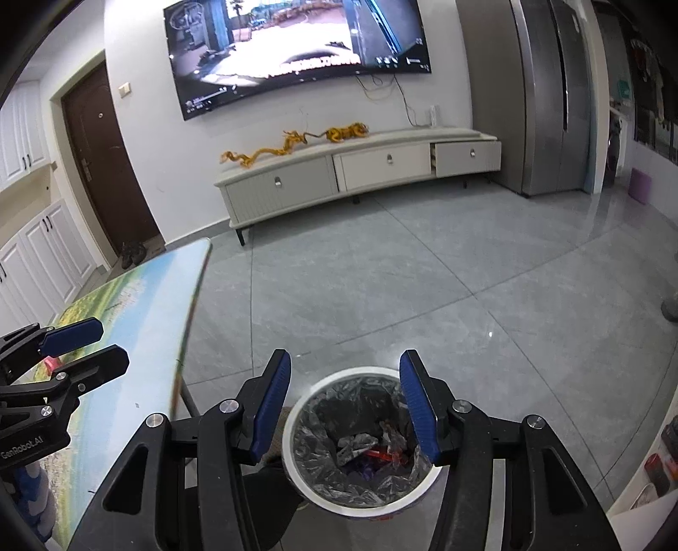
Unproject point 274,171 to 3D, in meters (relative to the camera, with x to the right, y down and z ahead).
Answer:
(-0.362, -0.602, 1.215)

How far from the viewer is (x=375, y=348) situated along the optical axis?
2.502 ft

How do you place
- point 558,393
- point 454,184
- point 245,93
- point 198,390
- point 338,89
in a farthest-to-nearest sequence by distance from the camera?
point 454,184, point 338,89, point 245,93, point 198,390, point 558,393

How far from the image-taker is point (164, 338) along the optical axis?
268mm

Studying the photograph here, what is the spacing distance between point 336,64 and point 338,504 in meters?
1.768

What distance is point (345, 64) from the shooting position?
1.094m

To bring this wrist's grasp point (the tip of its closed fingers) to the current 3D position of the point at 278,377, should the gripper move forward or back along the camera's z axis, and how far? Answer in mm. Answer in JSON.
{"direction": "back", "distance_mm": 31}

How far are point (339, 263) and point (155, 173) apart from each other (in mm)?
1343

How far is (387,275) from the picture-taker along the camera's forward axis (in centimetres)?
100.8

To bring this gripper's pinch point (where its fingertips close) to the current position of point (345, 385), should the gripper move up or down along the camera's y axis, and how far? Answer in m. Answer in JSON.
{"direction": "down", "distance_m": 0.120}

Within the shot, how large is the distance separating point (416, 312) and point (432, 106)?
4.974 feet

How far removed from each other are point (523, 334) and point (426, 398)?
81.1 cm

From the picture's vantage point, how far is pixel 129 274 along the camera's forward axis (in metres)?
0.438

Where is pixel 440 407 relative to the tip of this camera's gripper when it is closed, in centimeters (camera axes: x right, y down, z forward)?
(3.1, 0.3, -5.2)

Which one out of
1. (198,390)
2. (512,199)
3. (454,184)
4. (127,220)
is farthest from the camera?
(127,220)

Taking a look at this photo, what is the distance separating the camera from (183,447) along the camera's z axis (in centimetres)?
6.0

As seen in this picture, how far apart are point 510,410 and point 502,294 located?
1.471ft

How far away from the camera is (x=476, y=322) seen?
761 millimetres

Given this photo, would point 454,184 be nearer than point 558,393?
No

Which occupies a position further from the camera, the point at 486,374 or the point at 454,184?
the point at 454,184

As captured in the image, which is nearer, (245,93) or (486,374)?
(486,374)

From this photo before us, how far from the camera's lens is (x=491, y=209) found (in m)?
1.321

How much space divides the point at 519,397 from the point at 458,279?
0.510 m

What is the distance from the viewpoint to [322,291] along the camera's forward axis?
3.281ft

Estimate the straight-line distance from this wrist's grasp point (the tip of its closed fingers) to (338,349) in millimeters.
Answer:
668

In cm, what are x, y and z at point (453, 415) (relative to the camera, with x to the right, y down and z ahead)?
(3.5, 4.1, 7.3)

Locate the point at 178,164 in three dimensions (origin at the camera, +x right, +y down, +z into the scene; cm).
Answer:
(-103.6, -77.1, 124.7)
